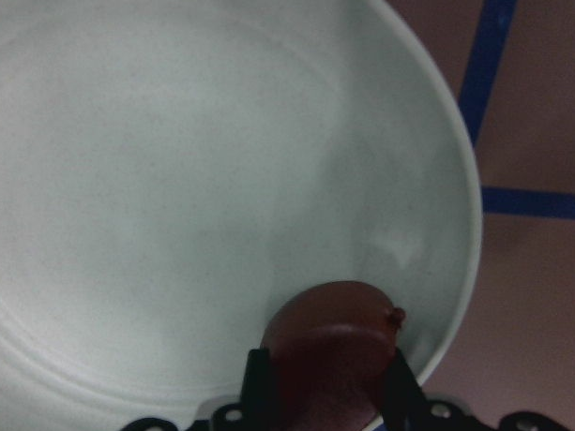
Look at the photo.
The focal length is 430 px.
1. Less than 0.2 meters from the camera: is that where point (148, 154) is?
yes
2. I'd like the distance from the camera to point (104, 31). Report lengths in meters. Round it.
It's 0.12 meters away.
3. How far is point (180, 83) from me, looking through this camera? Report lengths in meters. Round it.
Close to 0.13 meters.
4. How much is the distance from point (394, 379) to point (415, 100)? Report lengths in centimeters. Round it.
8 centimeters
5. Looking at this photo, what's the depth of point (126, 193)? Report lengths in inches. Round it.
Depth: 6 inches.
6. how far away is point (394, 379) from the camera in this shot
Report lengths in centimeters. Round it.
It's about 13 centimeters away.
